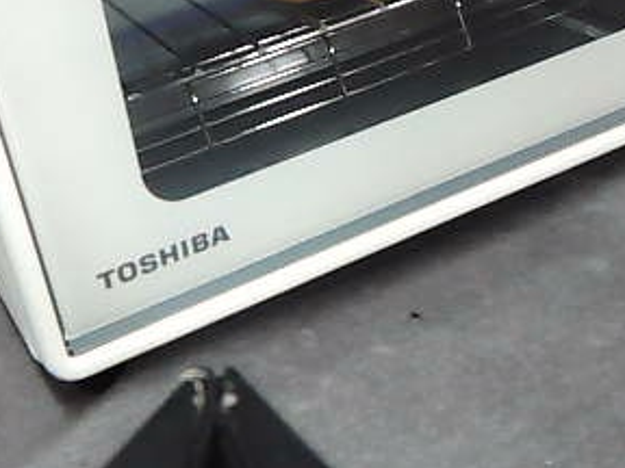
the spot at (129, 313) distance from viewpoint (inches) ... 11
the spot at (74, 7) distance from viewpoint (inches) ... 9
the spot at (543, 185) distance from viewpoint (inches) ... 15
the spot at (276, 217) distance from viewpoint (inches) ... 12
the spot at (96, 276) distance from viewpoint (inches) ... 11
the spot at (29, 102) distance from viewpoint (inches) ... 9
